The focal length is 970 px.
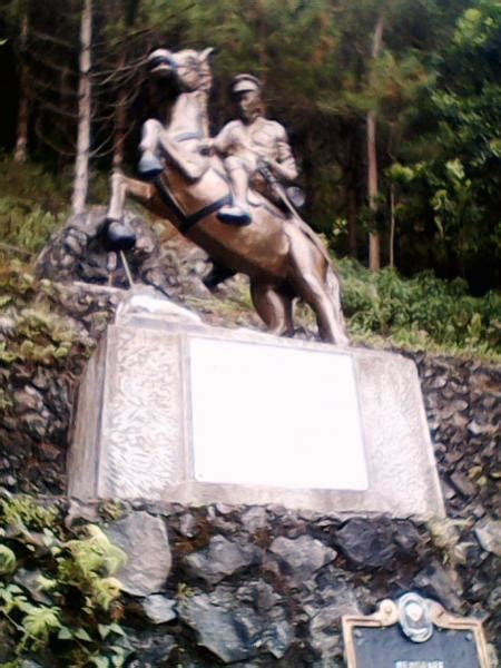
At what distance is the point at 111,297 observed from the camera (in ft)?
34.2

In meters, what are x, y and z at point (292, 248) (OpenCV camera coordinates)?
(0.32, -0.65, 7.42)

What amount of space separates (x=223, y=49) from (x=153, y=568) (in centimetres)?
1190

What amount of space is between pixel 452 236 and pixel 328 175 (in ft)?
13.4

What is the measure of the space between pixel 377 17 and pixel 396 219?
3902 millimetres

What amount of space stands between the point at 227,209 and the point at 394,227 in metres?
8.29

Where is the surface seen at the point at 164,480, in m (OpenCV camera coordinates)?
(-0.50, 0.85, 5.63)

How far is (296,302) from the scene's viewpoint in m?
12.1

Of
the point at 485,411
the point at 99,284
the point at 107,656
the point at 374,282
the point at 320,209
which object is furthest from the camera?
the point at 320,209

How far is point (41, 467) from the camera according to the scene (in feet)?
23.9

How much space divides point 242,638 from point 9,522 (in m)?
1.32

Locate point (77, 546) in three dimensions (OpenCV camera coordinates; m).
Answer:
(-0.87, 1.06, 4.84)

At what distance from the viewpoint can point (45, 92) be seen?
16.1 metres

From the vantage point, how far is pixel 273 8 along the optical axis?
15391 mm

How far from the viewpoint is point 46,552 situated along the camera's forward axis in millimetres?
4793

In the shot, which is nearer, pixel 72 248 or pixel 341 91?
pixel 72 248

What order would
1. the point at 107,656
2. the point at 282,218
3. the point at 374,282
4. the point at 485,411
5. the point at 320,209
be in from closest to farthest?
the point at 107,656 → the point at 282,218 → the point at 485,411 → the point at 374,282 → the point at 320,209

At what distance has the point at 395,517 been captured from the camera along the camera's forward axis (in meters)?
5.88

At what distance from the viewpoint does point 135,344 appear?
615cm

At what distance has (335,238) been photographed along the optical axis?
16688mm

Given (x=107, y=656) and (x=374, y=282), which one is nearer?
(x=107, y=656)

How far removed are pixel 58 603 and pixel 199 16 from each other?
11.4 meters

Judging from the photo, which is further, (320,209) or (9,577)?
(320,209)
